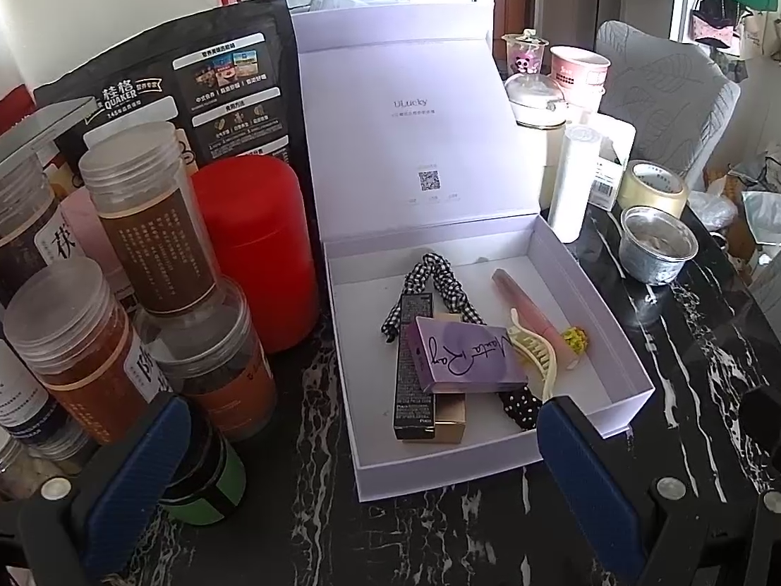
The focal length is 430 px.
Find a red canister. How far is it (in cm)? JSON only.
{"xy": [249, 197], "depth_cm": 29.5}
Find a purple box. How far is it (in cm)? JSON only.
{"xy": [453, 356], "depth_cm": 27.8}
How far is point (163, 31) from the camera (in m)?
0.296
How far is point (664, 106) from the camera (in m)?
0.603
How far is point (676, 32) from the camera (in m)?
1.304
